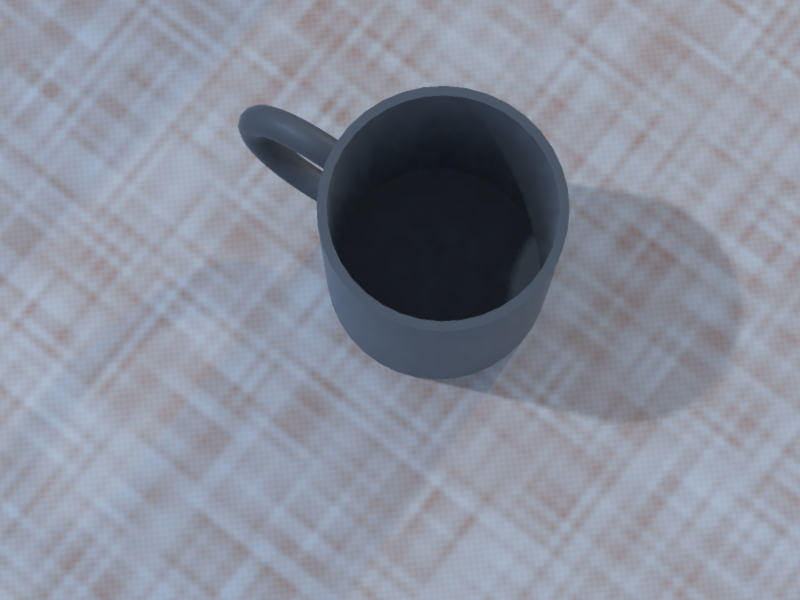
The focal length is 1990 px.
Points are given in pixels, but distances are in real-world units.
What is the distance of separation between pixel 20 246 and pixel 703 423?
23.7cm

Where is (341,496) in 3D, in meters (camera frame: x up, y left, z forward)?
(-0.065, 0.019, 0.658)

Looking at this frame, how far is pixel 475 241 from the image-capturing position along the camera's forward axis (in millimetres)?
671

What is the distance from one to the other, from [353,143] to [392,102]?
17mm

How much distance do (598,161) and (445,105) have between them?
0.093 m

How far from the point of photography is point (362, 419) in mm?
663

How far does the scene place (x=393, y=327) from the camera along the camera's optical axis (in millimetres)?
591

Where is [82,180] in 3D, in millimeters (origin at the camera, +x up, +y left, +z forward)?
(41, 108, 680)

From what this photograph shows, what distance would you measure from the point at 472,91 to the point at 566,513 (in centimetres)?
15.0

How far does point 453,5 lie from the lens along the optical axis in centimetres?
69.2

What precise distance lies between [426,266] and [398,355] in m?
0.046

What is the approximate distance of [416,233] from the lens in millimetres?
672

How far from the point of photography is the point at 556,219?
23.61 inches

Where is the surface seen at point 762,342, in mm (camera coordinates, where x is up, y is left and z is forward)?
(-14, -122, 668)

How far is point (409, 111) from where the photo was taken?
607 millimetres

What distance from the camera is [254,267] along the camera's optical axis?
2.209 feet

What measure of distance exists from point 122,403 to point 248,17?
0.463 feet

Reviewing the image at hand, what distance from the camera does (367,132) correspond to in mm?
604
